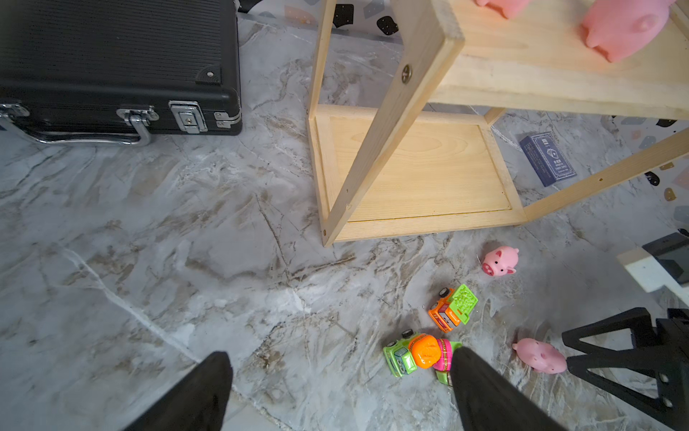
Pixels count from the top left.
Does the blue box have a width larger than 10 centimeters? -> No.
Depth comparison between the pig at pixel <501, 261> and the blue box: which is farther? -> The blue box.
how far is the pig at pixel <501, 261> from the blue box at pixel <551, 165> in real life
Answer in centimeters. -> 22.8 centimeters.
